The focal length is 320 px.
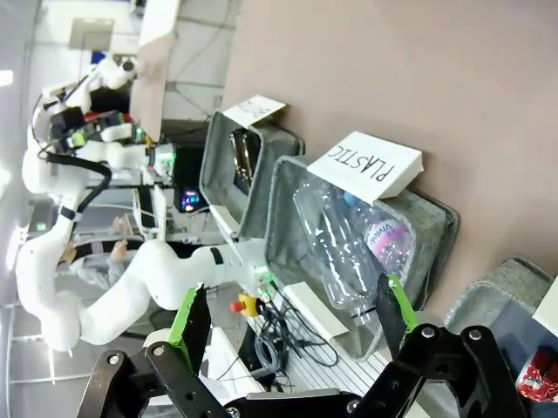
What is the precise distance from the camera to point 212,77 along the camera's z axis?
8.226ft

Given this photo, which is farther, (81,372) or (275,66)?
(81,372)

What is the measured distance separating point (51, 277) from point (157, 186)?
126.3 cm

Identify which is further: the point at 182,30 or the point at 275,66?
the point at 182,30

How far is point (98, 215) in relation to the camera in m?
4.007

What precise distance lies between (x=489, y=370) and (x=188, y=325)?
0.361ft

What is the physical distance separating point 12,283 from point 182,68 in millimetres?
3347

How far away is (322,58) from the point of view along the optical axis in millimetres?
542

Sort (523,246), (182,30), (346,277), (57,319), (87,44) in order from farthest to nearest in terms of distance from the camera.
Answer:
(87,44) → (182,30) → (57,319) → (346,277) → (523,246)

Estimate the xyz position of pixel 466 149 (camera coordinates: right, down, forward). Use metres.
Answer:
(0.233, -0.081, 0.344)

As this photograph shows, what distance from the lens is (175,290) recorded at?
731 mm

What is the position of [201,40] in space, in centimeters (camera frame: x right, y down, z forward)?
(-64.3, -145.1, 232.5)

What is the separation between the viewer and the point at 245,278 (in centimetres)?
92.4

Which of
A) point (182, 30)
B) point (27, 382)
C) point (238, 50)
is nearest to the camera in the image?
point (238, 50)

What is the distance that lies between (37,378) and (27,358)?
288 mm

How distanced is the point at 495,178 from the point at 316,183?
0.308 metres

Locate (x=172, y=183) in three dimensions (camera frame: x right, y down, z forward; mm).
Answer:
(-641, -188, 1834)

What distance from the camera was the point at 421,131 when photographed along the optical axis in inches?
15.58

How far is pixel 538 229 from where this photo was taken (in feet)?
0.891

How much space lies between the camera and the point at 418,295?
0.370 m

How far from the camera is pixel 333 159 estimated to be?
430 mm

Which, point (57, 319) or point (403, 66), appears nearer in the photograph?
point (403, 66)

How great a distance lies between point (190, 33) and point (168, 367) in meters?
2.754
